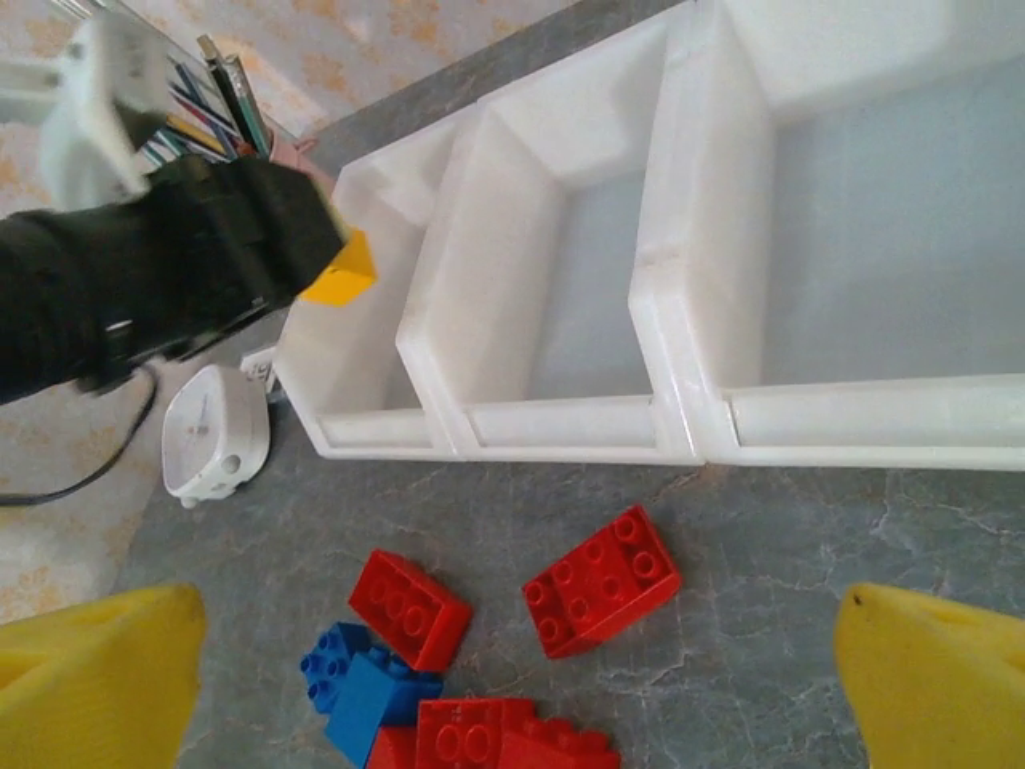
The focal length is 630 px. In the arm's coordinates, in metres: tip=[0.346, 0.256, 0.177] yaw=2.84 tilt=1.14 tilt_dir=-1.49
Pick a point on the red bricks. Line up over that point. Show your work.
Red bricks: at (601, 582)
Where the gripper would land: (829, 690)
Gap right in the image ≈ -0.067 m
Gap up in the image ≈ 0.040 m
Image right, in the arm's axes = (cos(yaw), sin(yaw)) = (cos(2.84), sin(2.84)) = (-0.955, 0.297)
Image up, in the arm's axes = (-sin(yaw), cos(yaw)) = (-0.297, -0.955)
Move = gap right · image right + gap up · image up = -0.067 · (-0.955, 0.297) + 0.040 · (-0.297, -0.955) = (0.052, -0.058) m
Target = tip + move = (0.346, 0.256) + (0.052, -0.058) = (0.398, 0.198) m
Length of the move = √(0.052² + (-0.058)²) = 0.078 m
Lined up already (within 0.02 m)? 0.078 ≥ 0.02, so no
